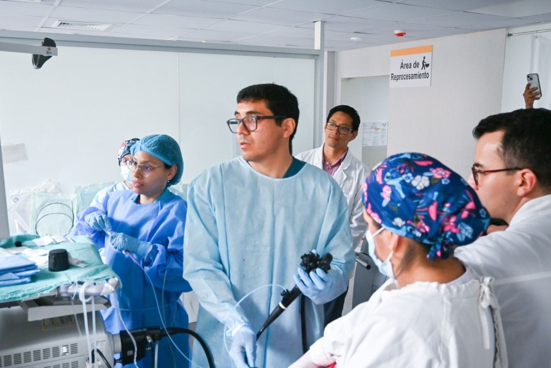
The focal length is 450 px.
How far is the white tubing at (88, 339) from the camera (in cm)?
101.9
